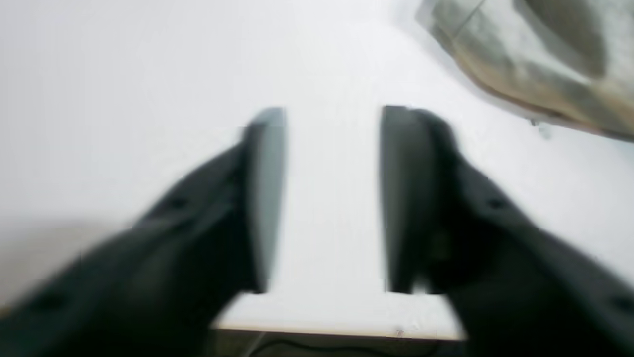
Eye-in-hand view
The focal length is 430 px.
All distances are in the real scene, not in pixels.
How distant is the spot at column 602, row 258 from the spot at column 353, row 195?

107 mm

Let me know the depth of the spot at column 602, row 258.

172 mm

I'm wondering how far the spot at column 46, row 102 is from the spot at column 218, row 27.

99 mm

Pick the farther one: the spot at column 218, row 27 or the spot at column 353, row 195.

the spot at column 218, row 27

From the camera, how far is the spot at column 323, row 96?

215 mm

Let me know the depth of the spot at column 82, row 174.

218 mm

